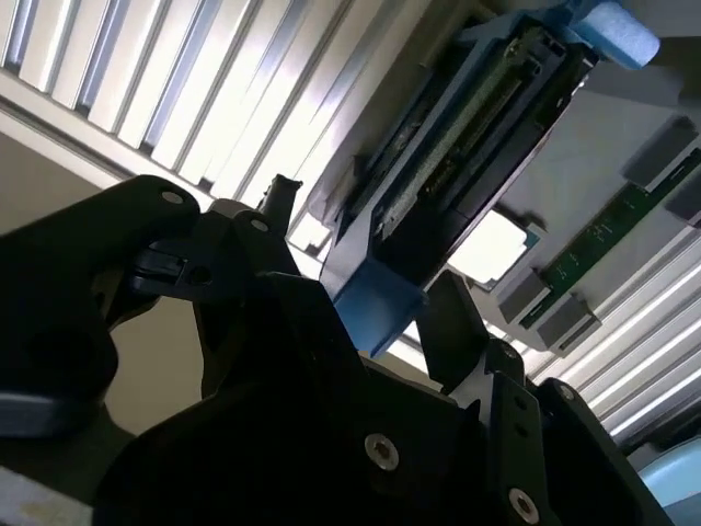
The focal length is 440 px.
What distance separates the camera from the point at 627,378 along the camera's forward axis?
0.33 meters

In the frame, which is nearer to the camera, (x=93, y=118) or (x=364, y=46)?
(x=364, y=46)

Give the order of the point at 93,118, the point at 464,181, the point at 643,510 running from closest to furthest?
1. the point at 643,510
2. the point at 464,181
3. the point at 93,118

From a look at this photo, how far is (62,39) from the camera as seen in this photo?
241 millimetres

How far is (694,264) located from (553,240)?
0.10 m

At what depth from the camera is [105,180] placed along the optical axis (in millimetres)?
277

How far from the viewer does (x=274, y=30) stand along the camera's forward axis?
233 millimetres

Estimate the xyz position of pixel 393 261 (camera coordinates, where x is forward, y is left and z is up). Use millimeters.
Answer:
(118, -12, 0)

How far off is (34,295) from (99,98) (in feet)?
0.79

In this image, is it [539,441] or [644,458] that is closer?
[539,441]

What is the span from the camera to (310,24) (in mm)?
230

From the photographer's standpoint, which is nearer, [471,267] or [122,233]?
[122,233]

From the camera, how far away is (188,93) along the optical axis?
251mm

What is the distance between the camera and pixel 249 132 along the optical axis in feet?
0.85

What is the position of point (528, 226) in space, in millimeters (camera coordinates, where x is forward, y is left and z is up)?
(263, -109, 21)

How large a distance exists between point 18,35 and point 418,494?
1.015 ft

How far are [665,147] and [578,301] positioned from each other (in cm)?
10.5

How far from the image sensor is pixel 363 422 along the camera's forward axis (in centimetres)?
6.9

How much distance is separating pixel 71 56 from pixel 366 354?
0.25 metres

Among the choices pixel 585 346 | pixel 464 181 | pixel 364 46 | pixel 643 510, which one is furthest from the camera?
pixel 585 346

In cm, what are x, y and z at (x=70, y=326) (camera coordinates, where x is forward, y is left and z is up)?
(6.3, 4.0, -0.9)

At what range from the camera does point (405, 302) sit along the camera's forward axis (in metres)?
0.12

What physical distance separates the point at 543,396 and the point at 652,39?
8.3 centimetres
